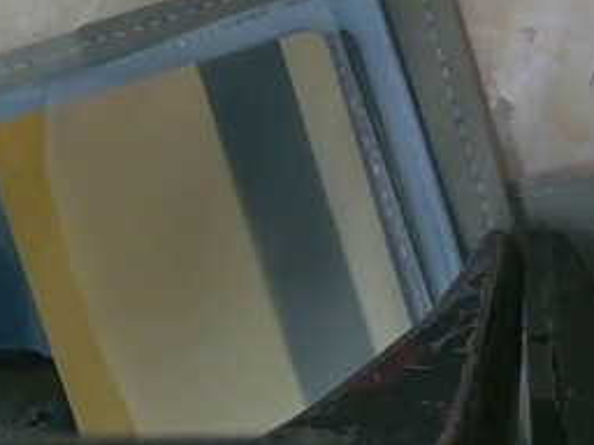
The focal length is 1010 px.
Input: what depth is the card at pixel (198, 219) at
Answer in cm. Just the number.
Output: 15.7
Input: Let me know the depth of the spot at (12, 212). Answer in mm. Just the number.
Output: 162
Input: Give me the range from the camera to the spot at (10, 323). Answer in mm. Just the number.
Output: 175
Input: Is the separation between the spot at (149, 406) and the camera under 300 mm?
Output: Yes.
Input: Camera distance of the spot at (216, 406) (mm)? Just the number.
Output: 162
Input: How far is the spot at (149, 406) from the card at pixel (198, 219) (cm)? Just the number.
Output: 2.9
